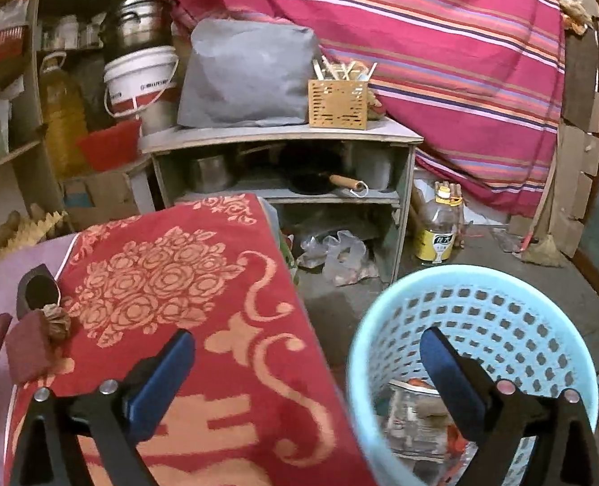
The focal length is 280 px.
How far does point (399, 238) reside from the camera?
2.641ft

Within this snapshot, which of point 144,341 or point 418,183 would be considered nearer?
point 144,341

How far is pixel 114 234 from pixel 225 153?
1.733 ft

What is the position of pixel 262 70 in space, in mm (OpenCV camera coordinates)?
(-105, -472, 647)

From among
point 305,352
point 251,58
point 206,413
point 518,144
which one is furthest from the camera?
point 518,144

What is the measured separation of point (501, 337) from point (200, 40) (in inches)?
39.17

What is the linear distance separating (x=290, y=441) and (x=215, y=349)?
0.103 m

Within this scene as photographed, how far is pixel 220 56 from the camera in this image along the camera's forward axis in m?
0.639

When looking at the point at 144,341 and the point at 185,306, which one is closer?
the point at 144,341

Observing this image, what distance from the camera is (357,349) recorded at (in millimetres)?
186

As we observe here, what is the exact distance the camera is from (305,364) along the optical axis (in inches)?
7.78

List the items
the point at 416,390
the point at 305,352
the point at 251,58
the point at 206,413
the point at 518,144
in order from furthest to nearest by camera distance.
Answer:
the point at 518,144, the point at 251,58, the point at 416,390, the point at 305,352, the point at 206,413

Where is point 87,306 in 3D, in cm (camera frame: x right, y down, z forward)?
(-25.9, 7.5, 25.6)

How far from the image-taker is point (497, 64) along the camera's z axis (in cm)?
73.2

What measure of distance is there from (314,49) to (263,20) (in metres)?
0.347

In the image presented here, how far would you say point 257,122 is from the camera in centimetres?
73.8

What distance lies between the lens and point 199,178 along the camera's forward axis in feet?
2.763

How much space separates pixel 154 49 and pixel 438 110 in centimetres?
107.4

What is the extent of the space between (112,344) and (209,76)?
76.4 cm

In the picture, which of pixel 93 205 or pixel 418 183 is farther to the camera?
pixel 418 183

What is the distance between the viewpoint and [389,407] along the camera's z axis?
293 mm

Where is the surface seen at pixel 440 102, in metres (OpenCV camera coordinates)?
(0.541, -0.549, 0.866)

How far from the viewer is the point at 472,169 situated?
101.3 cm
